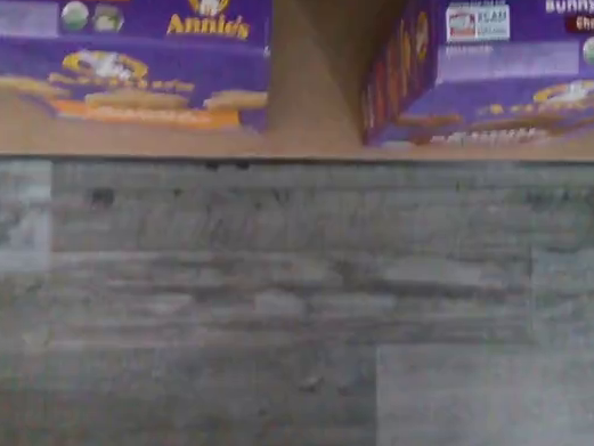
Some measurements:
Tell me how much more distant the point at (157, 388) is than the point at (86, 79).
1) 20.8cm
2) 32.6cm
1
depth of the point at (354, 330)
1) 26.5cm
2) 53.7cm
3) 13.1cm
2
Report the depth value at the point at (550, 285).
1) 54.6cm
2) 80.3cm
1
What's the distance to the point at (194, 407) from the camera position?
1) 102.1cm
2) 52.8cm
3) 197.4cm
2
Compute the depth of the point at (469, 244) in camera coordinates.
1) 16.6cm
2) 9.2cm
3) 30.1cm
4) 54.4cm
4
